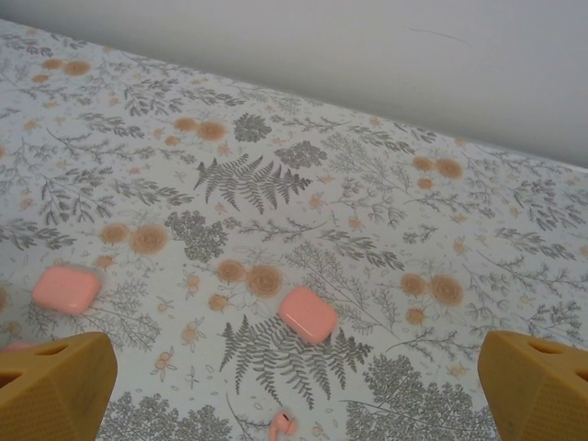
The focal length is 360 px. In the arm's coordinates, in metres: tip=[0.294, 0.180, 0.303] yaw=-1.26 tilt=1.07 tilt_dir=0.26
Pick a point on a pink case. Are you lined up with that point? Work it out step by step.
Pink case: pixel (305, 311)
Where the gripper would land, going straight down: (271, 435)
Error right in the image ≈ 0.031 m
Error up in the image ≈ 0.111 m
Image right, in the arm's axes = (cos(yaw), sin(yaw)) = (cos(-1.26), sin(-1.26)) = (0.306, -0.952)
Image up, in the arm's axes = (-sin(yaw), cos(yaw)) = (0.952, 0.306)
Move = error right × image right + error up × image up = 0.031 × (0.306, -0.952) + 0.111 × (0.952, 0.306) = (0.115, 0.004) m
New position = tip + move = (0.294, 0.180) + (0.115, 0.004) = (0.409, 0.184) m
Length of the move = √(0.115² + 0.004²) = 0.115 m
Lined up (within 0.02 m)? 0.115 ≥ 0.02, so no
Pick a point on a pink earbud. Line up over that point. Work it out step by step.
Pink earbud: pixel (282, 424)
Where the gripper would land, going straight down: (271, 435)
Error right in the image ≈ 0.010 m
Error up in the image ≈ 0.007 m
Image right, in the arm's axes = (cos(yaw), sin(yaw)) = (cos(-1.26), sin(-1.26)) = (0.306, -0.952)
Image up, in the arm's axes = (-sin(yaw), cos(yaw)) = (0.952, 0.306)
Move = error right × image right + error up × image up = 0.010 × (0.306, -0.952) + 0.007 × (0.952, 0.306) = (0.010, -0.007) m
New position = tip + move = (0.294, 0.180) + (0.010, -0.007) = (0.304, 0.173) m
Length of the move = √(0.010² + (-0.007)²) = 0.012 m
Lined up to begin with (within 0.02 m)? 0.012 < 0.02, so yes
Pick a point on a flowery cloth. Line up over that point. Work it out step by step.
Flowery cloth: pixel (211, 193)
Where the gripper would land, going straight down: (271, 435)
Error right in the image ≈ -0.087 m
Error up in the image ≈ 0.274 m
Image right, in the arm's axes = (cos(yaw), sin(yaw)) = (cos(-1.26), sin(-1.26)) = (0.306, -0.952)
Image up, in the arm's axes = (-sin(yaw), cos(yaw)) = (0.952, 0.306)
Move = error right × image right + error up × image up = -0.087 × (0.306, -0.952) + 0.274 × (0.952, 0.306) = (0.234, 0.167) m
New position = tip + move = (0.294, 0.180) + (0.234, 0.167) = (0.528, 0.347) m
Length of the move = √(0.234² + 0.167²) = 0.287 m
Lined up to begin with (within 0.02 m)? 0.287 ≥ 0.02, so no
